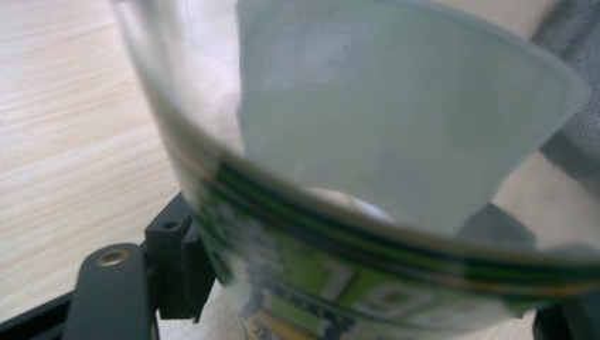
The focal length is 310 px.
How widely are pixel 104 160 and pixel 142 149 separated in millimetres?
18

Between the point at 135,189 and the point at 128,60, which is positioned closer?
the point at 135,189

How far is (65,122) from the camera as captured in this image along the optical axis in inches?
6.56

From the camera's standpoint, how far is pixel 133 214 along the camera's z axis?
0.449ft

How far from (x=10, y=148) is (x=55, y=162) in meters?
0.026

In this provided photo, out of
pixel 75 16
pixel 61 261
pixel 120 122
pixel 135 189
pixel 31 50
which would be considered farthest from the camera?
pixel 75 16

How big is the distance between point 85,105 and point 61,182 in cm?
5.5

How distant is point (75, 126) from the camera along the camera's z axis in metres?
0.165

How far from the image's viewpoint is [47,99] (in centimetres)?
17.6

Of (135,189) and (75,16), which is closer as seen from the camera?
(135,189)

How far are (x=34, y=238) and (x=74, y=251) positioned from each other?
18 millimetres

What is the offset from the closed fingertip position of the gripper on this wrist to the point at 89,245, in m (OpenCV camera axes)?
(-0.097, 0.024, 0.013)

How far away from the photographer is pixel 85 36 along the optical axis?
0.717ft

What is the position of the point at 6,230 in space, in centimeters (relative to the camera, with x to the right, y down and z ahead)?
(-12.3, 2.5, 12.7)

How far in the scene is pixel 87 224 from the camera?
0.132 m

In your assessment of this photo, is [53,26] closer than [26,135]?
No

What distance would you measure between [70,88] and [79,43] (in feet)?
0.167

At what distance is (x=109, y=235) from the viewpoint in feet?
0.425

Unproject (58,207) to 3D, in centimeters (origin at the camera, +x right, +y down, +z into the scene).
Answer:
(-10.8, 1.7, 13.6)

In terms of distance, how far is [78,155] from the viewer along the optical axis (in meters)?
0.154

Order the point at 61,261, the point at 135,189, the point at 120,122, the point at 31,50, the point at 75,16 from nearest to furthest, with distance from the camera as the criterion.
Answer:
the point at 61,261 → the point at 135,189 → the point at 120,122 → the point at 31,50 → the point at 75,16

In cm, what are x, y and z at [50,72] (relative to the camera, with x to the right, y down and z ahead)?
(-15.7, -6.1, 19.1)

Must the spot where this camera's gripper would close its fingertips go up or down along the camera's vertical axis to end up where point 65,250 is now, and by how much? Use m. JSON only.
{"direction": "down", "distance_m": 0.025}

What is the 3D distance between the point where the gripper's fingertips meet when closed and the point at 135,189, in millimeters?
93

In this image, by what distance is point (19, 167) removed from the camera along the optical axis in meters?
0.147
